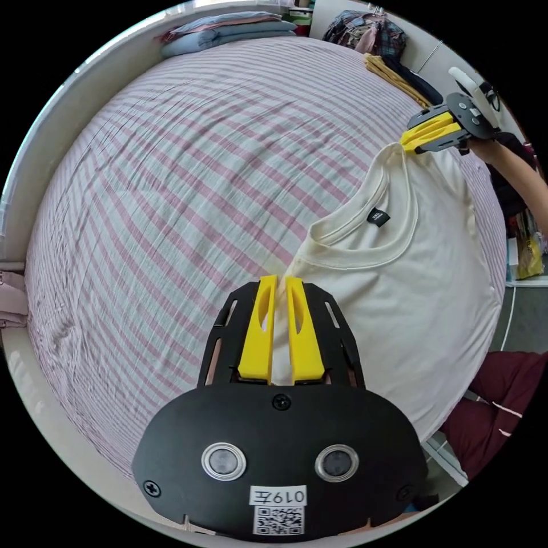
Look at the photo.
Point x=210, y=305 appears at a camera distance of 0.20 m.
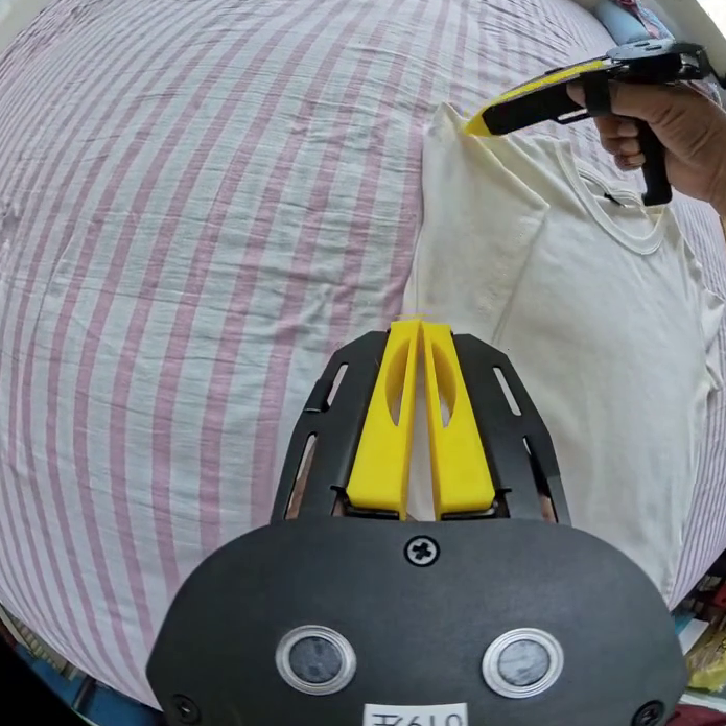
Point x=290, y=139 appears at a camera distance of 0.21 m.
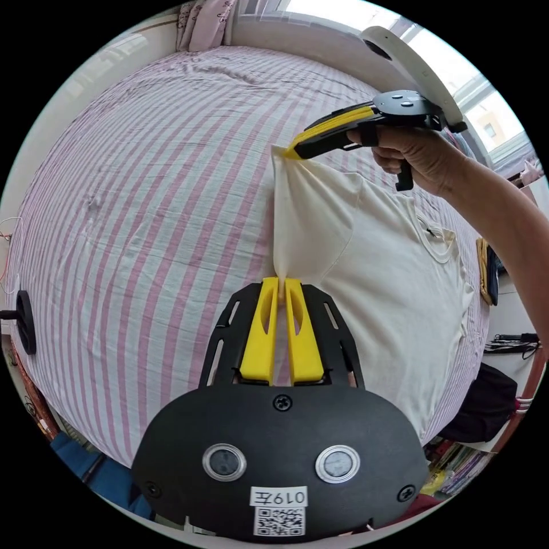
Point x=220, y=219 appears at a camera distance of 0.21 m.
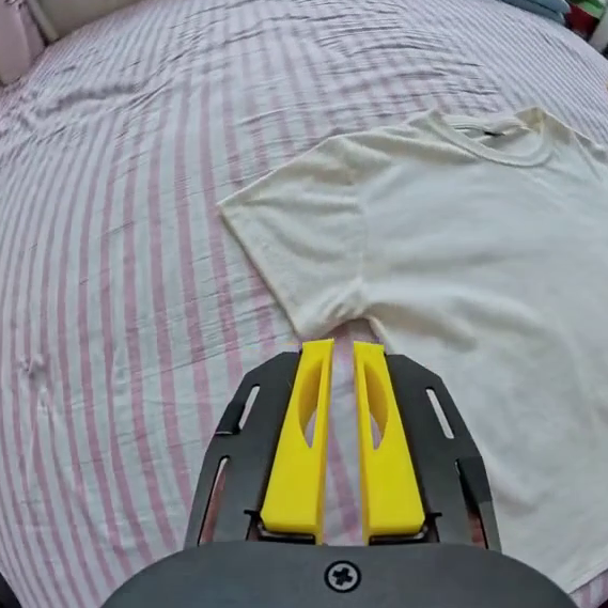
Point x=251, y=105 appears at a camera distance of 0.44 m.
